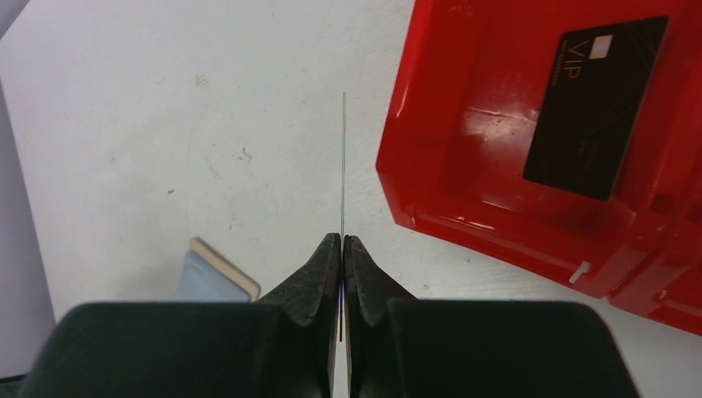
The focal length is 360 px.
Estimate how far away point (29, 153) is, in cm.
59.5
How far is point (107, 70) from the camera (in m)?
0.451
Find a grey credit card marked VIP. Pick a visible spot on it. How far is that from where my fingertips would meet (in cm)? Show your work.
Where the fingertips would meet: at (340, 242), depth ≈ 14.9 cm
Grey credit card marked VIP: at (605, 54), depth ≈ 18.1 cm
Ahead = object depth − fingertip depth = 18.1 − 14.9 = 3.2 cm
Right of the fingertips ≈ 13.5 cm
Down from the fingertips ≈ -9.2 cm
Distance = √(ahead² + right² + down²) = √(3.2² + 13.5² + (-9.2)²) = 16.6 cm
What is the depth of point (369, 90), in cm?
27.2
